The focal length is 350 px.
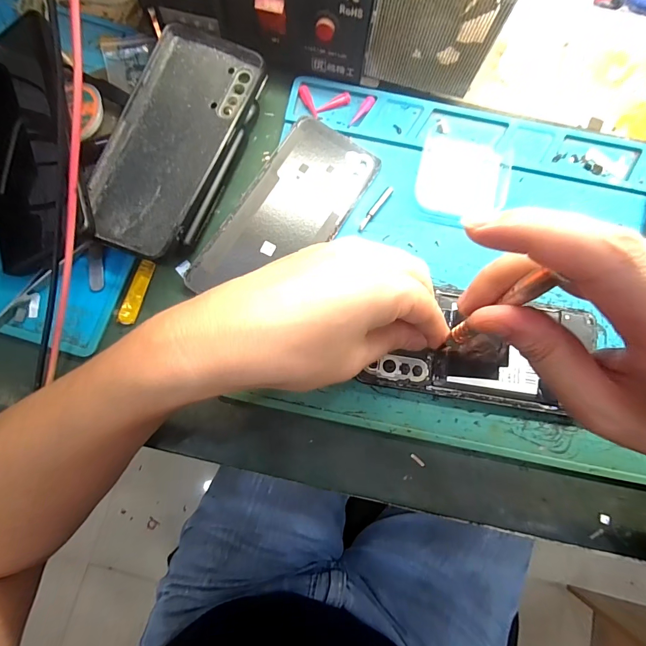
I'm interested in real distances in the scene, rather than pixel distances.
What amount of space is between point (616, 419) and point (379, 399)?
125mm

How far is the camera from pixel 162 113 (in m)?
0.244

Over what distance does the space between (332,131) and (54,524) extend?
311mm

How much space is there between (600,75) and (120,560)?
122.8 cm

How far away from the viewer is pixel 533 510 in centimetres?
22.6

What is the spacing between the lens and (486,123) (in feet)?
0.886

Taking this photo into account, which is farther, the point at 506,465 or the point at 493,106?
the point at 493,106

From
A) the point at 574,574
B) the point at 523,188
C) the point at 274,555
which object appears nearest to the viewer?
the point at 523,188

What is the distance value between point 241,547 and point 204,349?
1.213ft

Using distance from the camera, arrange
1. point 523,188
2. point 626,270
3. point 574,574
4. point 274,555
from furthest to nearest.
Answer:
point 574,574 → point 274,555 → point 523,188 → point 626,270

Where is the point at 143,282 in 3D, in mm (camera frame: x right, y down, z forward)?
(-124, -28, 243)

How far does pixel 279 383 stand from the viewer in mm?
155

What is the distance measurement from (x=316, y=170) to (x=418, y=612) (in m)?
0.490

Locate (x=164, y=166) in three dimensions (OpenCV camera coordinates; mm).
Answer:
(-107, -106, 239)

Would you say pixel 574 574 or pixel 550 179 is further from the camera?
pixel 574 574

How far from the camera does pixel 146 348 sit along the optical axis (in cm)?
14.6

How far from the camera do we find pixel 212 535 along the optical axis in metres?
0.419

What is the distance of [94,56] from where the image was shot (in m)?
0.268

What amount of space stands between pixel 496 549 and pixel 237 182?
0.524 meters

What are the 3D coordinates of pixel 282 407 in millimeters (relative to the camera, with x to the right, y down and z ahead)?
(-26, 56, 230)

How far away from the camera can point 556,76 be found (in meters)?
0.285

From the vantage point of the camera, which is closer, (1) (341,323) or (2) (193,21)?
(1) (341,323)

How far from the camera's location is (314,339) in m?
0.151
